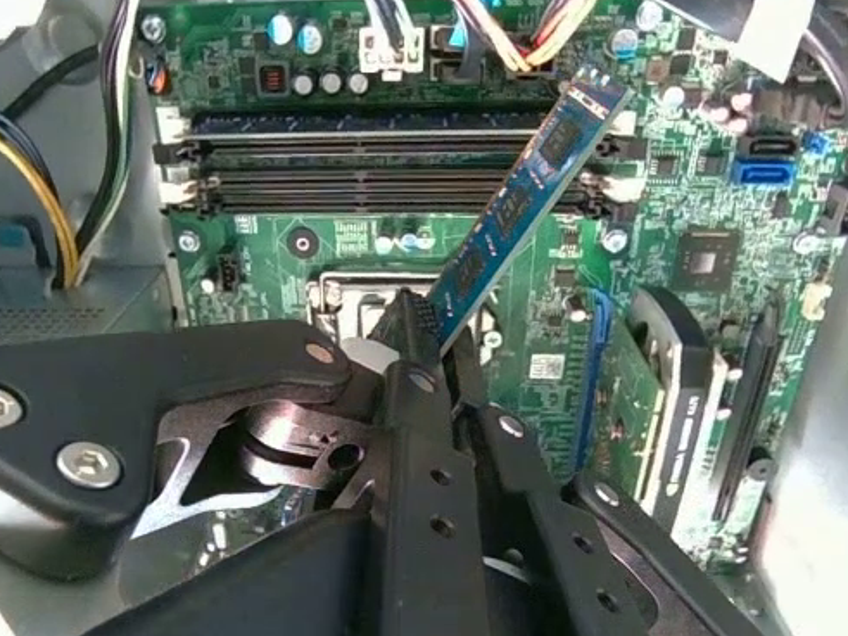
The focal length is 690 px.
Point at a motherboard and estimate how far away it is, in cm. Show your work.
Position in the image: (330, 168)
Opposite edges: (146, 61), (812, 339)
Span in pixels = sqrt((812 - 146)^2 + (339 - 61)^2) = 722 px
Real span ≈ 25.9 cm
Distance from the camera = focal length * real span / span in pixels = 690 * 25.9 / 722 = 24.8 cm
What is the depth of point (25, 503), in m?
0.068
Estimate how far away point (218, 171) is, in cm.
23.9
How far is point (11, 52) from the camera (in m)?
0.240
